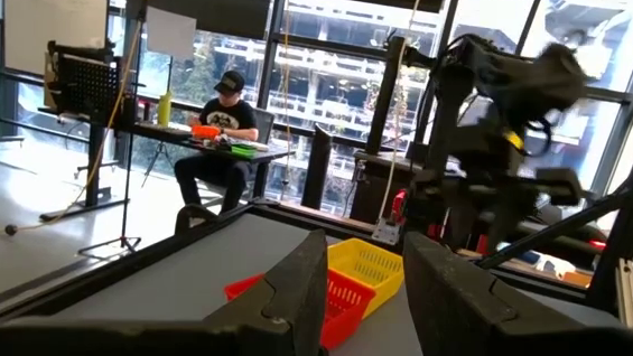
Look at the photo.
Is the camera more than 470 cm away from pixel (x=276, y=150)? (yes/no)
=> no
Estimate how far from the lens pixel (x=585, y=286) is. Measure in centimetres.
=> 71.8
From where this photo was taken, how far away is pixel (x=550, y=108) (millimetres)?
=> 388
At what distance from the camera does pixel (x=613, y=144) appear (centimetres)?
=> 277.9
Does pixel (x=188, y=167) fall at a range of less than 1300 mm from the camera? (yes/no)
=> no
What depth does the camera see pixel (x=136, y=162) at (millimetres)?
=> 3434
